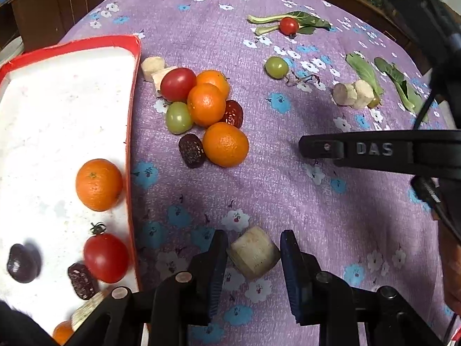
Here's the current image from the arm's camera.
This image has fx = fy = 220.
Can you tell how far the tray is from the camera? about 15.4 cm
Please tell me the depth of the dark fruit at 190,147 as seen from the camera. about 16.1 cm
